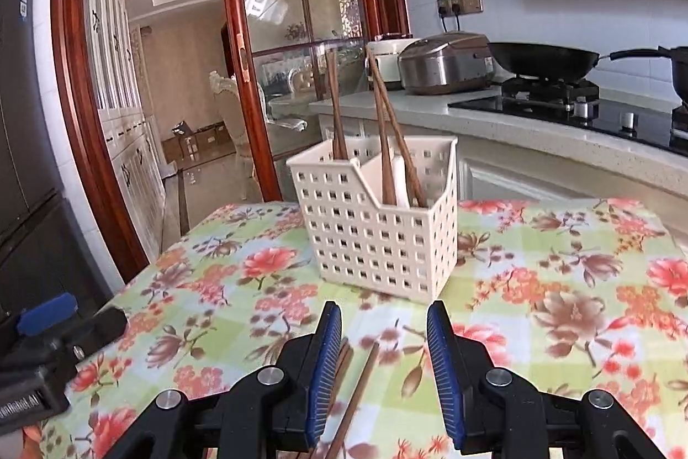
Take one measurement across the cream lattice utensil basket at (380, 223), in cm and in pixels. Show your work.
Actual size ≈ 16.3 cm
Edges: (372, 137), (372, 290)
Apparent size = 290 - 137 = 153 px
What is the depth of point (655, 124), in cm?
54.1
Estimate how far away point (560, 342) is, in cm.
26.3
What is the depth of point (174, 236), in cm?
232.4
